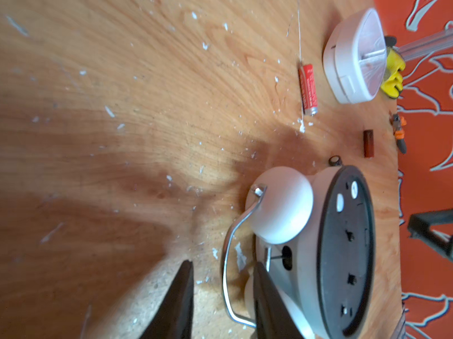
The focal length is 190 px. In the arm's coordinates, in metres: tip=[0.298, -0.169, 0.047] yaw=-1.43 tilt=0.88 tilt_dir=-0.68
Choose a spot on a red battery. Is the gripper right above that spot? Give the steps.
Red battery: at (307, 69)
Going straight down, the gripper lands at: (196, 254)
Gap right in the picture ~ 0.120 m
Gap up in the picture ~ 0.150 m
Picture right, in the arm's axes = (cos(yaw), sin(yaw)) = (cos(-1.43), sin(-1.43)) = (0.140, -0.990)
Picture up, in the arm's axes = (-sin(yaw), cos(yaw)) = (0.990, 0.140)
Move = gap right * picture right + gap up * picture up = 0.120 * (0.140, -0.990) + 0.150 * (0.990, 0.140) = (0.165, -0.098) m
New position = tip + move = (0.298, -0.169) + (0.165, -0.098) = (0.463, -0.267) m
Length of the move = sqrt(0.165**2 + (-0.098)**2) = 0.192 m
Lined up (within 0.02 m)? 0.192 >= 0.02, so no
